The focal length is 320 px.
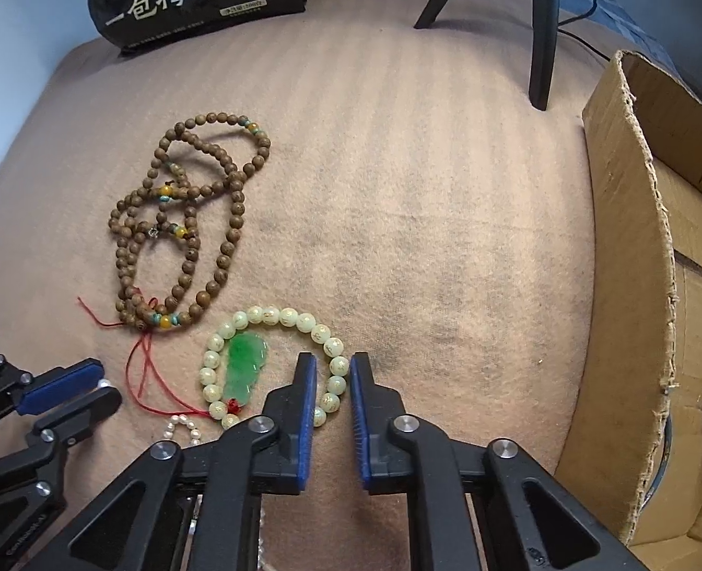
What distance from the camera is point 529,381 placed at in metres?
0.113

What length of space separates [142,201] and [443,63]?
0.700ft

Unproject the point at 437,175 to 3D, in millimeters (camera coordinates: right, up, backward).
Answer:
(42, 53, -146)

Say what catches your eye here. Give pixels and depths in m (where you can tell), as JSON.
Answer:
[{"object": "green jade pendant", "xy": [246, 366], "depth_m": 0.125}, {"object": "pale green bead bracelet", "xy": [276, 366]}, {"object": "cardboard box", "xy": [643, 298]}]

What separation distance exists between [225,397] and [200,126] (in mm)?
166

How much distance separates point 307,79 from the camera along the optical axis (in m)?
0.179

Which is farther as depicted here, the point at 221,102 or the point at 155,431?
the point at 221,102

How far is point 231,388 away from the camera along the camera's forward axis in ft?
0.400

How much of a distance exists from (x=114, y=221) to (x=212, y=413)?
0.131 meters

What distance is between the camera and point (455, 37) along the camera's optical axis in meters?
0.188

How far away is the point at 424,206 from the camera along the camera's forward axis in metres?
0.141

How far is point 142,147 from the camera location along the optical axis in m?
0.177

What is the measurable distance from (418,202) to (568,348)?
9.5 centimetres

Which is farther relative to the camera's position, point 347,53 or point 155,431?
point 347,53

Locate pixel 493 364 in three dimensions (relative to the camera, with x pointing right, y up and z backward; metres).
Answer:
(0.057, -0.032, -0.117)

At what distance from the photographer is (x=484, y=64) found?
6.88 inches

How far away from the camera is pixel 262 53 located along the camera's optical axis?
197 millimetres

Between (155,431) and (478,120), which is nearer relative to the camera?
(155,431)
